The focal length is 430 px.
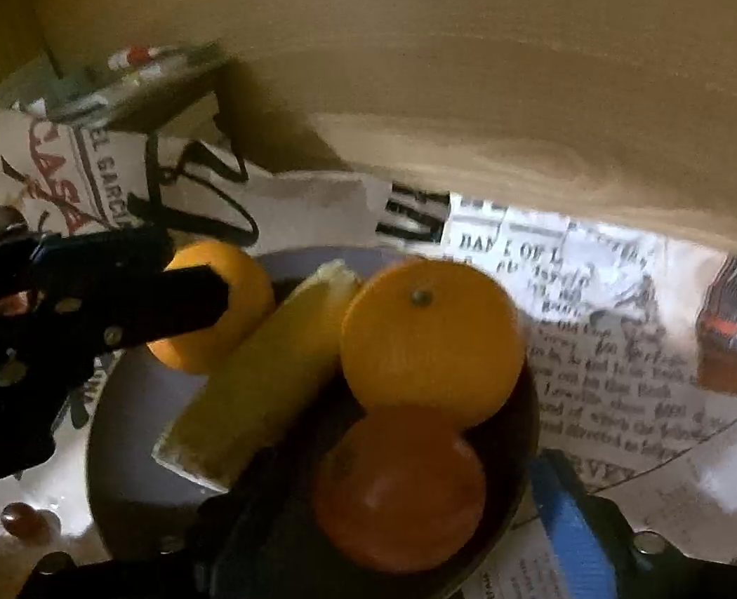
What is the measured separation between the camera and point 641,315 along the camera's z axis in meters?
0.202

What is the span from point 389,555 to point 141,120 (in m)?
0.261

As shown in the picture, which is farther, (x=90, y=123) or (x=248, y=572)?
(x=90, y=123)

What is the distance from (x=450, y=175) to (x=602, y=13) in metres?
0.134

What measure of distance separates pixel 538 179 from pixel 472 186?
1.63 inches

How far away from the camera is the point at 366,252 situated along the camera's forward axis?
228 mm

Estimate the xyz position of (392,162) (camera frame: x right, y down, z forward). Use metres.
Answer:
(0.014, -0.088, 0.268)

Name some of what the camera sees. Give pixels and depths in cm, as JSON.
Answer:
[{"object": "dark plate", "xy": [137, 417], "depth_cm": 17.8}, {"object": "reddish tomato", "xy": [398, 487], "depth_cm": 10.3}]

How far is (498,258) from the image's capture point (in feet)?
0.813

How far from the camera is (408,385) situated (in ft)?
0.433

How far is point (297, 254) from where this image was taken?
0.235 meters

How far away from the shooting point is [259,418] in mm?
147

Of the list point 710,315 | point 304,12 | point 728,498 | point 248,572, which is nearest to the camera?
point 248,572

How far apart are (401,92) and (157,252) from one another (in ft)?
0.538

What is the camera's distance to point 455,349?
13.0 cm

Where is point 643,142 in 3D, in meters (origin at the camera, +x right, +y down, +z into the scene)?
(0.136, -0.085, 0.178)

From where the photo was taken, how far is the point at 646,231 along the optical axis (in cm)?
20.5
